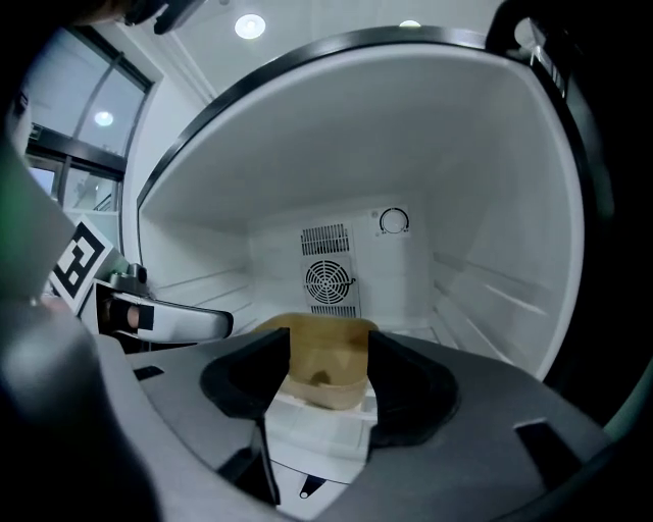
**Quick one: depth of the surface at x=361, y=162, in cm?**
13.0 centimeters.

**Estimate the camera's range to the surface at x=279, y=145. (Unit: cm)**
9.4 centimeters.

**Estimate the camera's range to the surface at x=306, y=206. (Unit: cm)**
26.1 centimeters.

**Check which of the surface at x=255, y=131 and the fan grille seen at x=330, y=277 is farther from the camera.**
The fan grille seen at x=330, y=277.

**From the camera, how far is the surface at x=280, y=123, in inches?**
2.9 inches.

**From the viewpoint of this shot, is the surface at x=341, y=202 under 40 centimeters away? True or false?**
True.

